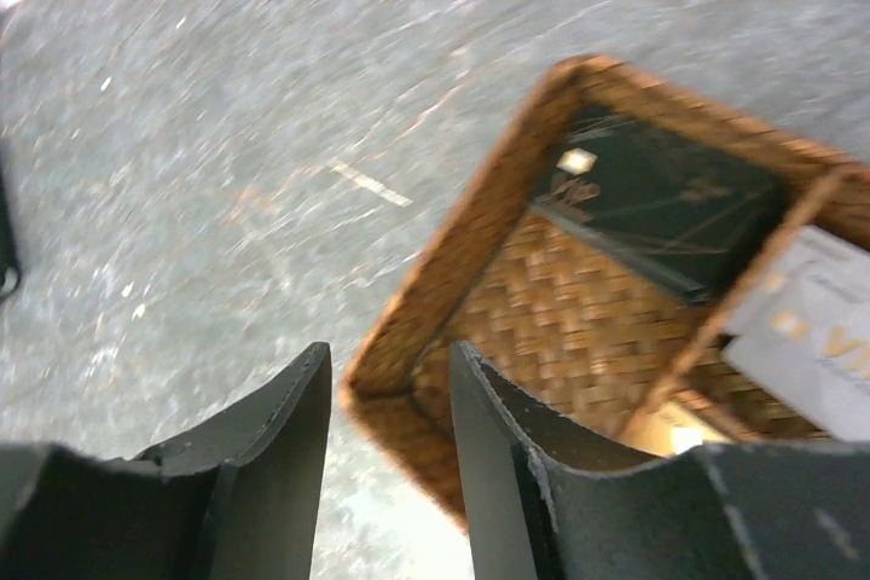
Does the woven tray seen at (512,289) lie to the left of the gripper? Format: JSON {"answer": false}
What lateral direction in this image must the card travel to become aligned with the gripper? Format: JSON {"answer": "left"}
